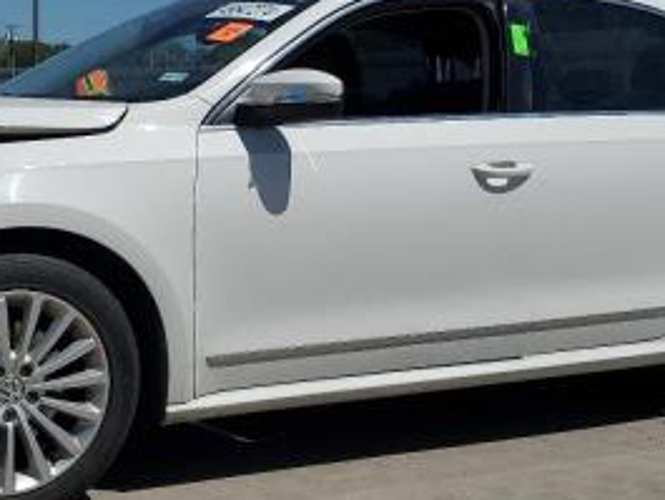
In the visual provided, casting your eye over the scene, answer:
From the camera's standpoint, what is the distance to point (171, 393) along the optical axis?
4.13 meters

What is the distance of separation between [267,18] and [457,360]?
1.28 metres

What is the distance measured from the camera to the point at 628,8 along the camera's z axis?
208 inches

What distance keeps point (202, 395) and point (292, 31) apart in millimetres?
1185

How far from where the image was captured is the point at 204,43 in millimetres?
4544

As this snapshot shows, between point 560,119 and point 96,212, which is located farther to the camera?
point 560,119

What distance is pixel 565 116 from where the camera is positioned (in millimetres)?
4943

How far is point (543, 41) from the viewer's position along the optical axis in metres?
4.98

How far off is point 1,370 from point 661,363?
256cm

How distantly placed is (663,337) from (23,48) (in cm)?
3761

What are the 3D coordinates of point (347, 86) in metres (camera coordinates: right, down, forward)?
(0.05, -0.54, 4.65)

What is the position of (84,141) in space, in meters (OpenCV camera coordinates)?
(-0.71, -0.31, 3.99)

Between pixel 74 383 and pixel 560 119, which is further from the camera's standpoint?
pixel 560 119

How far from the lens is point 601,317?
500 cm

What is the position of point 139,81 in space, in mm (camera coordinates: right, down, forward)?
(-627, -545, 4513)

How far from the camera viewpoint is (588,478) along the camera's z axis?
464cm

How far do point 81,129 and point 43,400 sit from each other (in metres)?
0.78

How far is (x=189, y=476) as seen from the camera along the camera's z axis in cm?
452

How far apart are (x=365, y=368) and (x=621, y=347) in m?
1.12

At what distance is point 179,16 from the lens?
4942 mm
